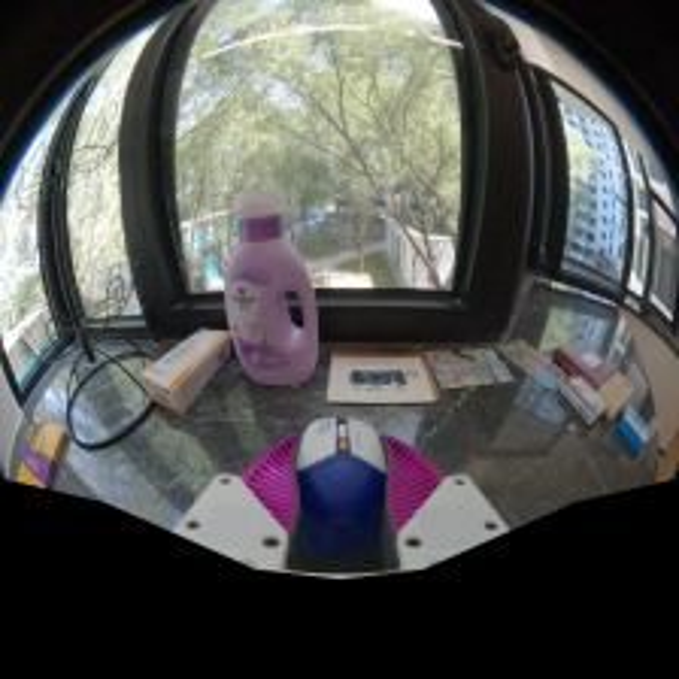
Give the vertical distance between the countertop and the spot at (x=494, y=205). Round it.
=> 27 cm
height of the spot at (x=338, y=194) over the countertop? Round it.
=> 25 cm
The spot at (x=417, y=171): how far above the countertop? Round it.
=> 30 cm
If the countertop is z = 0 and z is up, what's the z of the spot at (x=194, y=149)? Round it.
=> 38 cm
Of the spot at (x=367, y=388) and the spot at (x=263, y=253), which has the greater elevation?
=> the spot at (x=263, y=253)
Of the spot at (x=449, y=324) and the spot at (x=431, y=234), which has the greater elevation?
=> the spot at (x=431, y=234)
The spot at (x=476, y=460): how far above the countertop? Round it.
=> 0 cm
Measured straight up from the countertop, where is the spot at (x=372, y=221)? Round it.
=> 21 cm
